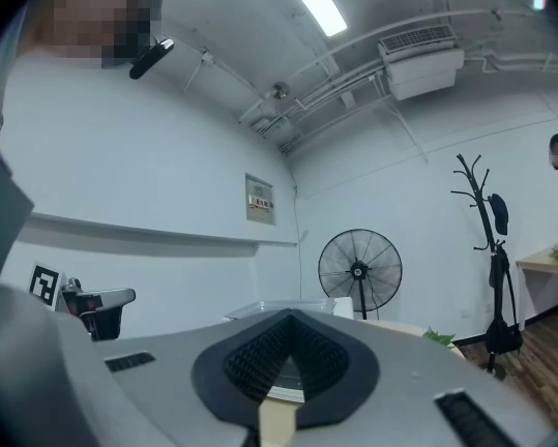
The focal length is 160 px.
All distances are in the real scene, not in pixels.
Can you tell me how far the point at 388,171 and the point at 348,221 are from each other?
2.572 ft

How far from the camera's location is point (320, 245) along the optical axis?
195.4cm

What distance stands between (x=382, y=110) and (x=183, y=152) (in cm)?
243.4

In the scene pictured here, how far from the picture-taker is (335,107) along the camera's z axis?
1.91 metres

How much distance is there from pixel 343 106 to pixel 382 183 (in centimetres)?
135.7

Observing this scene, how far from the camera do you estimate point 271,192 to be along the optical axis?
2066mm

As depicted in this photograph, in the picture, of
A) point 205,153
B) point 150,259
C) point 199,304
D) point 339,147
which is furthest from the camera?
point 339,147

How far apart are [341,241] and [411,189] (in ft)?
3.28

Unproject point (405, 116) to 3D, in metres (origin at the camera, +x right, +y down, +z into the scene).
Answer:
(1.566, -1.386, 1.394)

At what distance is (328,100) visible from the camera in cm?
170.6

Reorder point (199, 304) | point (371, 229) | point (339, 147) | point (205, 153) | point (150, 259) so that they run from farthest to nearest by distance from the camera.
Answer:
1. point (339, 147)
2. point (371, 229)
3. point (205, 153)
4. point (199, 304)
5. point (150, 259)

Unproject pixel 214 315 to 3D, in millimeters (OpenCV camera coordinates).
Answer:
(-570, 791, 1195)

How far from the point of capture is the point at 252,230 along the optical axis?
1.59 metres

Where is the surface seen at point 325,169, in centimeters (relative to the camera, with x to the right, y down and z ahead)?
(65.6, -78.1, 210.3)

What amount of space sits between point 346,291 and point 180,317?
1.47 meters

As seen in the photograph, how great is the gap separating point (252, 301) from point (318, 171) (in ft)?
6.28

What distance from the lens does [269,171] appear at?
2099 millimetres

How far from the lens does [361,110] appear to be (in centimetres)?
178.2

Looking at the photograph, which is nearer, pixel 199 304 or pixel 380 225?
pixel 199 304

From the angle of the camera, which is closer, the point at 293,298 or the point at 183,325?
the point at 183,325

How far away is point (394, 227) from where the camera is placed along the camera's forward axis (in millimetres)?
1424

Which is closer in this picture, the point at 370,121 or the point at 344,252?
the point at 344,252

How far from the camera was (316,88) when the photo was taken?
5.131 ft
